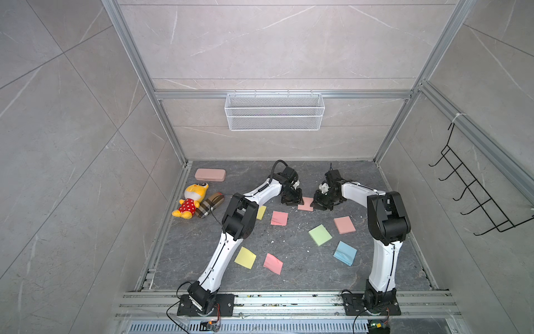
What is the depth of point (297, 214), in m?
1.003
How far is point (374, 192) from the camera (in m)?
0.620
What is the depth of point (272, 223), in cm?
95.8
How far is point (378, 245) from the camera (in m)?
0.601
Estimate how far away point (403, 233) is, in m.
0.563
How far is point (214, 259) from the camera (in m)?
0.653
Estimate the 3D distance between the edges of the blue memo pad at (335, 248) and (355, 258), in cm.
8.6
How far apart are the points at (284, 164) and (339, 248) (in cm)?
44.6
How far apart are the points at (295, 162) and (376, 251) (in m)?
0.712
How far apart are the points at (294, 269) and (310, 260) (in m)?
0.080
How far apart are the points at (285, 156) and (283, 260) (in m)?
0.627
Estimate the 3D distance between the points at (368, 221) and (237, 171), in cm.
77.6
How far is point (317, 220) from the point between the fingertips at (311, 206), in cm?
7.8
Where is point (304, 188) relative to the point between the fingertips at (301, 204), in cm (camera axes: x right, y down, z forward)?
2.7, -7.3, 7.2
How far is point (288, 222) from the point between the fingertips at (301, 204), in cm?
12.0
